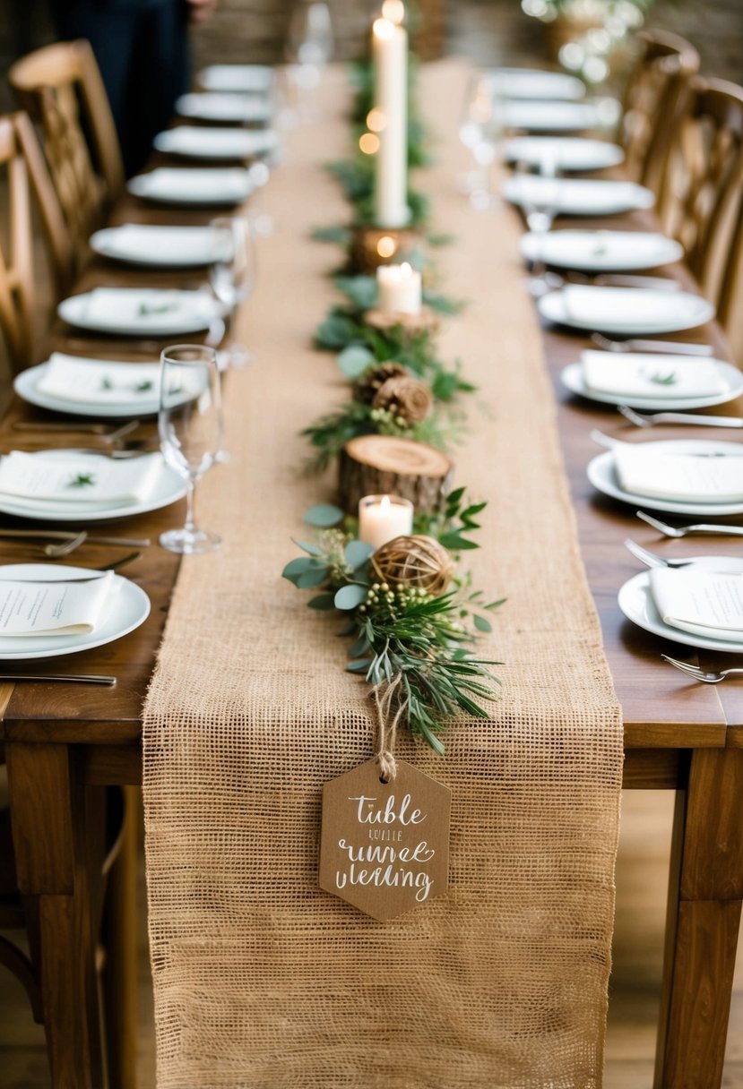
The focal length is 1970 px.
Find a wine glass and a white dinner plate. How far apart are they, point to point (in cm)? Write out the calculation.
Wine glass: at (188, 432), depth ≈ 216.8 cm
White dinner plate: at (628, 309), depth ≈ 283.2 cm
Gap across the image ≈ 61.0 cm
Depth gap = 283.2 − 216.8 = 66.4 cm
Distance = √(gap across the image² + depth gap²) = √(61.0² + 66.4²) = 90.2 cm
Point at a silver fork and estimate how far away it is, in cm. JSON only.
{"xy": [651, 346], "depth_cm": 273.4}
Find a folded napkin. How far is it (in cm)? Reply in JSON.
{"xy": [651, 374], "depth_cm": 260.9}
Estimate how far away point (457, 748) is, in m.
1.95
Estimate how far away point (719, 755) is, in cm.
196.5
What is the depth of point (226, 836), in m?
1.97
